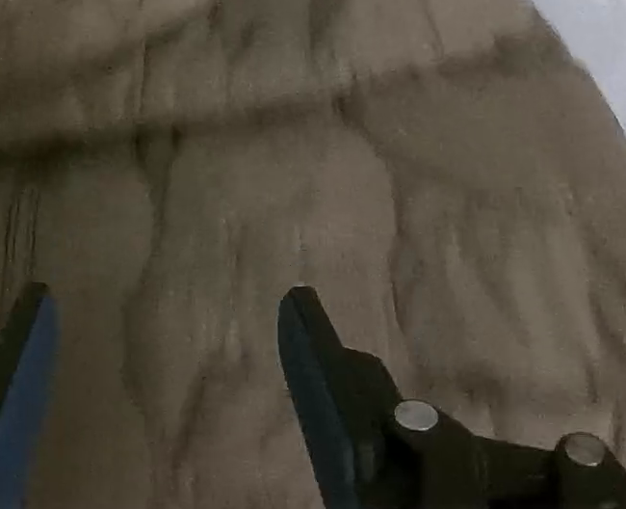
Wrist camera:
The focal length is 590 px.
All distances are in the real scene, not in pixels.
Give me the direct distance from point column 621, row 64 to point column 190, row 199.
The 3D distance between point column 621, row 64 and point column 190, row 199 comes to 9.5 in.

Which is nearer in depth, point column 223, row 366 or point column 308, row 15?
Of point column 223, row 366 and point column 308, row 15, nearest the camera position is point column 223, row 366.

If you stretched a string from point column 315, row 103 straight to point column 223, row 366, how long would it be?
Point column 223, row 366 lies at a distance from point column 315, row 103 of about 4.7 in.

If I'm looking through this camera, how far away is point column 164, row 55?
The camera sees point column 164, row 55 at a depth of 9.5 in.

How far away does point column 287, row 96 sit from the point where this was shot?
The estimated depth of point column 287, row 96 from the camera is 9.8 in.

